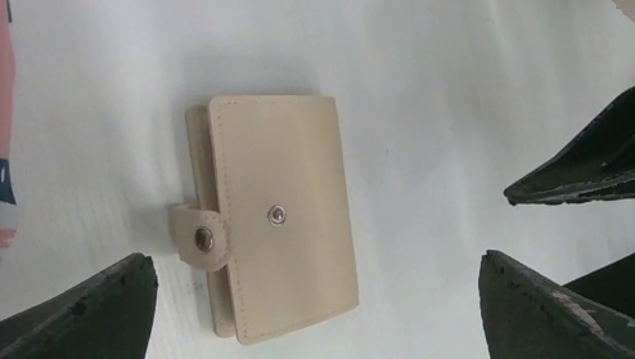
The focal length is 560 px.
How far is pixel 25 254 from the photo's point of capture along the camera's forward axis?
20.0 cm

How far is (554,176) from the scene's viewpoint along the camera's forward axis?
0.232 metres

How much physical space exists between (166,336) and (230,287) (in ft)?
0.114

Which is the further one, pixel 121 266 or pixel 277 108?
pixel 277 108

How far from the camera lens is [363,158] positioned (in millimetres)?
307

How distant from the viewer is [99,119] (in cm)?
22.0

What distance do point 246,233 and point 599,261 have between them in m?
0.362

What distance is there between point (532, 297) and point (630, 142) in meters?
0.151

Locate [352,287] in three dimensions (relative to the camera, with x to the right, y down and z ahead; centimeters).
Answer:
(1.7, 5.3, 27.3)

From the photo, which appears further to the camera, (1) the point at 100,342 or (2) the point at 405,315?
(2) the point at 405,315

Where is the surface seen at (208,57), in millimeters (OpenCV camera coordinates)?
(-49, -55, 252)

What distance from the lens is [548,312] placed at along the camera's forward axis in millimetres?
101

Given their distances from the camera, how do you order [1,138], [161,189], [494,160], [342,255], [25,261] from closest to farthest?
[1,138] → [25,261] → [161,189] → [342,255] → [494,160]

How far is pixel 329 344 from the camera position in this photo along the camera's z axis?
11.19 inches

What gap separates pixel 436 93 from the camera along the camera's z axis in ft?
1.147

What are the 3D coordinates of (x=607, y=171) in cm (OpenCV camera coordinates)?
(11.7, -0.3, 22.1)

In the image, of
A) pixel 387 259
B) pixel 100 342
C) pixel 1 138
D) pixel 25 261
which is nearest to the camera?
pixel 100 342

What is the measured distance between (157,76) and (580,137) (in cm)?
18.4

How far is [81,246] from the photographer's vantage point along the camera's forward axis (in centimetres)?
21.3

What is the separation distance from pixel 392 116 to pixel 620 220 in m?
0.298

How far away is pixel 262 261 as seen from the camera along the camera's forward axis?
0.237 metres

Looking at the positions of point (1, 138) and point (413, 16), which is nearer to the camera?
point (1, 138)

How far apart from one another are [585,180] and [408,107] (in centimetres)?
13.0
